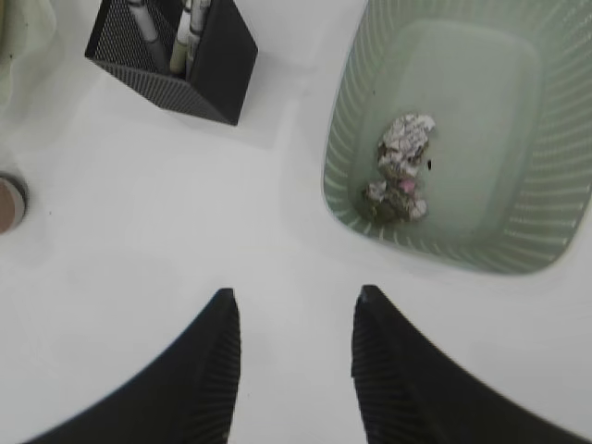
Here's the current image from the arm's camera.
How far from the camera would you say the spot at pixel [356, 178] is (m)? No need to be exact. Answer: 0.36 m
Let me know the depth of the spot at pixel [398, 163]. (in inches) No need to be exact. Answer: 13 in
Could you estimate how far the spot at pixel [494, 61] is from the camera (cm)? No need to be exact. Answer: 36 cm
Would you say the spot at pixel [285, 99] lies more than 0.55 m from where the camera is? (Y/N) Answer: N
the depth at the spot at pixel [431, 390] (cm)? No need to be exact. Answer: 7 cm
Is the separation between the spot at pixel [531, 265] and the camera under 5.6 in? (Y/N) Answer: N
